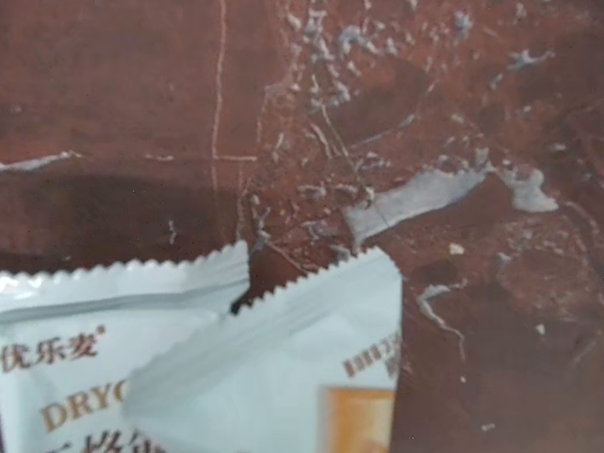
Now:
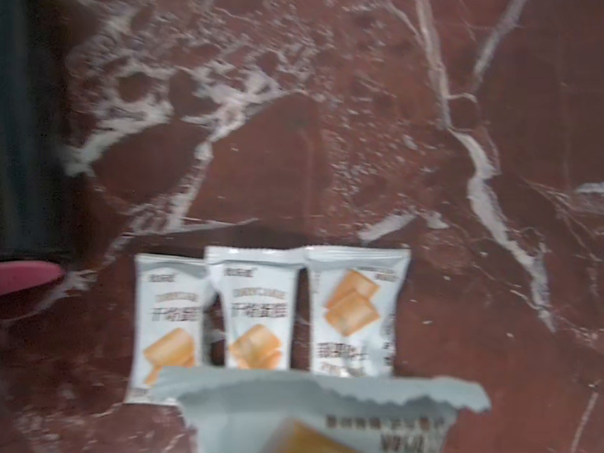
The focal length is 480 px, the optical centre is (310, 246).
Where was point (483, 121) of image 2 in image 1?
out of view
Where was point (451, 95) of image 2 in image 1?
out of view
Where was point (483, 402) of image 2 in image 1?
moved
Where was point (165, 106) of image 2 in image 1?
out of view
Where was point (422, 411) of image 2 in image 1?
moved
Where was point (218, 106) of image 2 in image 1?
out of view
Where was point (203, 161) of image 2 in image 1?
out of view
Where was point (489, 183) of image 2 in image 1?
out of view
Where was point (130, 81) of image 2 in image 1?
out of view
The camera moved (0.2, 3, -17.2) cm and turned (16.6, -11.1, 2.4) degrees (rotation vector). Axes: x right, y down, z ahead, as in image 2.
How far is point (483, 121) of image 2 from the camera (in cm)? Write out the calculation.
Match in image 1: out of view, so can't triangulate
Depth ~ 28.0 cm
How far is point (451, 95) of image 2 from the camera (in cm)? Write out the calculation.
Match in image 1: out of view, so can't triangulate
Depth ~ 28.5 cm
